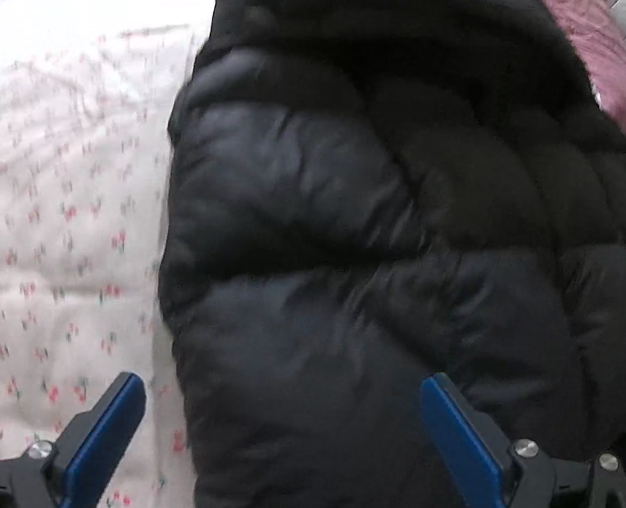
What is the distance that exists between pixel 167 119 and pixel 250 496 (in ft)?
1.047

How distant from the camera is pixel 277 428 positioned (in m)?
0.153

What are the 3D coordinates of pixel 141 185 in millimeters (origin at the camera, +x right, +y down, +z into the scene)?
(-153, -66, 285)

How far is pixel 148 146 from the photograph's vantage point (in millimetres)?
295

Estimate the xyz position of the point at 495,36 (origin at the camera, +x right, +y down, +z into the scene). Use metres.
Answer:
(0.183, -0.220, 0.260)

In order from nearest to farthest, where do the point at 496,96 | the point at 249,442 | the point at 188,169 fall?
the point at 249,442 → the point at 188,169 → the point at 496,96

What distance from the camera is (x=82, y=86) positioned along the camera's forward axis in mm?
298

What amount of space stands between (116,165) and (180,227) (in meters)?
0.153

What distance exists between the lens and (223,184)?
204mm

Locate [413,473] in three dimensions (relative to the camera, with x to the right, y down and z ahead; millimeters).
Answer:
(56, 113, 151)

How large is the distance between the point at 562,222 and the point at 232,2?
366 mm

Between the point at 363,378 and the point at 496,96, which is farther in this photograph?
the point at 496,96

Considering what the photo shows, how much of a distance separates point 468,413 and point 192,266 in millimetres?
161

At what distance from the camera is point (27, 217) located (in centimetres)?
24.8

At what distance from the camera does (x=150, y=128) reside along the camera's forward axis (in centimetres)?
29.8

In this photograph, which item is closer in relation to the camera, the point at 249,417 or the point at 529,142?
the point at 249,417

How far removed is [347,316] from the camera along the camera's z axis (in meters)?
0.186

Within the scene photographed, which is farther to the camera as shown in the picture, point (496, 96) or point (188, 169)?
point (496, 96)

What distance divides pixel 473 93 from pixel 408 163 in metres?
0.166

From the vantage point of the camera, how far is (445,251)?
21.6 centimetres

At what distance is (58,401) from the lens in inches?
7.57

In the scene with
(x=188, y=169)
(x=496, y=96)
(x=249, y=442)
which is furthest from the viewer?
(x=496, y=96)

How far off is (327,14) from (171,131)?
16.4cm
